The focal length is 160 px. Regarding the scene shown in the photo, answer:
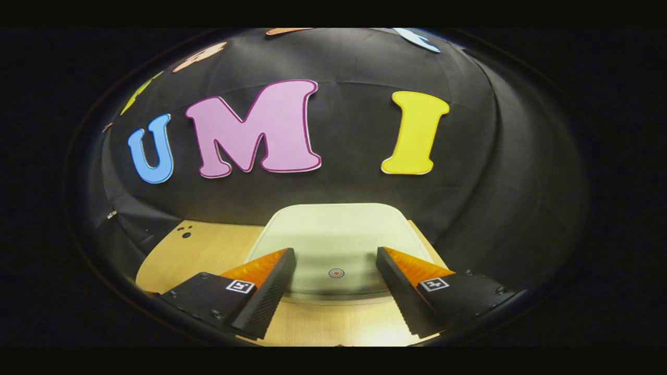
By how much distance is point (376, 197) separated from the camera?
48.8 centimetres

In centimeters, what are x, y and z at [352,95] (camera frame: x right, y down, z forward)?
(4.2, -26.5, 27.0)

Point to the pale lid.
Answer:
(336, 239)

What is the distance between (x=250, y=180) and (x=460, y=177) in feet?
2.38

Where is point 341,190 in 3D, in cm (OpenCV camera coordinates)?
(2.1, -3.0, 46.4)

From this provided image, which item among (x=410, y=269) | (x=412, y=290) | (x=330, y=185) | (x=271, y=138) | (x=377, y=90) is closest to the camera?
(x=412, y=290)

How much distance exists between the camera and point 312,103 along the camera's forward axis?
282 millimetres

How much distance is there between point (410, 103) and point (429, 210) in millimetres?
456

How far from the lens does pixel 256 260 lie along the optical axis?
4.55 inches

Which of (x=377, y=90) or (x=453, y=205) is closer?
(x=377, y=90)

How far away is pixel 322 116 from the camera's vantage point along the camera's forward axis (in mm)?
308

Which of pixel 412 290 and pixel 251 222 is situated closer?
pixel 412 290

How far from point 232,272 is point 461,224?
73.6 cm

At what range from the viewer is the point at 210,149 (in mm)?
318

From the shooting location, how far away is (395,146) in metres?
0.36

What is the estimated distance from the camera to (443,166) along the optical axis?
1.324 ft

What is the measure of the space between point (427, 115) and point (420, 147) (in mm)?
111

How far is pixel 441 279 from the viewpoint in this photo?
0.07 metres
